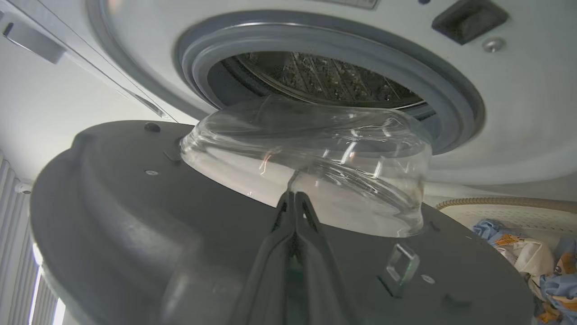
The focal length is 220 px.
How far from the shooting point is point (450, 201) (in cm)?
40.0

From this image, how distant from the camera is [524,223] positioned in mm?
336

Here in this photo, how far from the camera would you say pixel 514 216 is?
331 mm

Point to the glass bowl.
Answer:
(315, 172)

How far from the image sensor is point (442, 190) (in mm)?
367

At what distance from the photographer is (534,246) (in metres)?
0.320

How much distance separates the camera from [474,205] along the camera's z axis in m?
0.360

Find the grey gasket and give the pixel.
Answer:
(451, 104)

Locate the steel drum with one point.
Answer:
(324,77)
